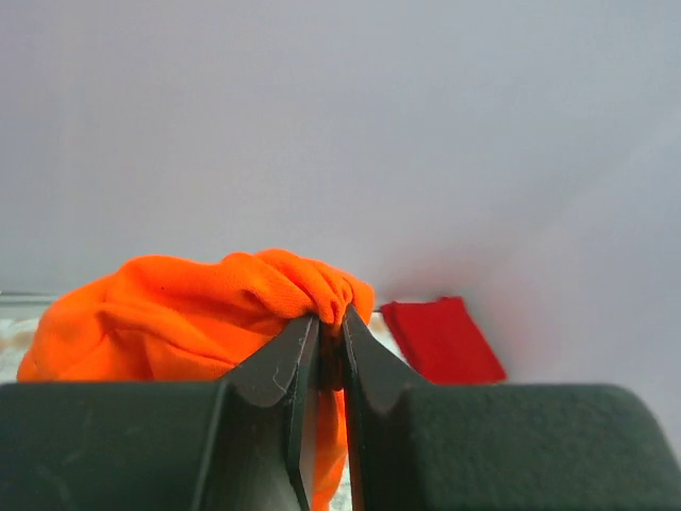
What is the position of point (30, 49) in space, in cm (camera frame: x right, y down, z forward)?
(-26.3, -18.3, 36.0)

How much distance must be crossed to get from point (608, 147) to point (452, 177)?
290 millimetres

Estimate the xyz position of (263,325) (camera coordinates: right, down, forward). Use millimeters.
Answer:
(-22, 21, 132)

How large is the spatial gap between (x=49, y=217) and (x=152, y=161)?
15.3 centimetres

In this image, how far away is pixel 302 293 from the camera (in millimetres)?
127

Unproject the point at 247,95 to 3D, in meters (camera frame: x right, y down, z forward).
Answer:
(-0.092, -0.178, 0.450)

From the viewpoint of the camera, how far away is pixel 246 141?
1.622 feet

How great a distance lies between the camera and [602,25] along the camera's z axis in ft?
1.661

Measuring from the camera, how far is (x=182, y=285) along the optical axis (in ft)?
0.433

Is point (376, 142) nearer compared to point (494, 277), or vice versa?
point (376, 142)

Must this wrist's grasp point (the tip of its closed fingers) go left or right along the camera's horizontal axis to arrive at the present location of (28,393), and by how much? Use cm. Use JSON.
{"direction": "left", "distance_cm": 2.3}

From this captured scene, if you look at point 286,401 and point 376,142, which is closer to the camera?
point 286,401

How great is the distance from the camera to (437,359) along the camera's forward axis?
81.3 cm

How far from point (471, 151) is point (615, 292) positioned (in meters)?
0.375

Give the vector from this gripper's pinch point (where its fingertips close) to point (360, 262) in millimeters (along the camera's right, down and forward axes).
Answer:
(53, -13, 614)

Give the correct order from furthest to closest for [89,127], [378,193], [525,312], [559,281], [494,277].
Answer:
[494,277] → [525,312] → [559,281] → [378,193] → [89,127]

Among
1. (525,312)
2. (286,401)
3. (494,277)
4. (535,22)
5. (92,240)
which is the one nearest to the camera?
(286,401)

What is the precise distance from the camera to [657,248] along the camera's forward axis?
0.671 metres

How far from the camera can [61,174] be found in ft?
1.515

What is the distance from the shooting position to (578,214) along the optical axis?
78.0cm

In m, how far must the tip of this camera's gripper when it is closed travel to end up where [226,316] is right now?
0.036

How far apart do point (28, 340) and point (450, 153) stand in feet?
2.091

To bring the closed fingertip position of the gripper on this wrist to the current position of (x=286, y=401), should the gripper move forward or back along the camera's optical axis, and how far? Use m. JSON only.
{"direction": "back", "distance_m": 0.085}

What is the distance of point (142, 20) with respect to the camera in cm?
36.7

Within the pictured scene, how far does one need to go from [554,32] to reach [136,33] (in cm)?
46.7

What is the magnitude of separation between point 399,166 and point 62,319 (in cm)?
52.8
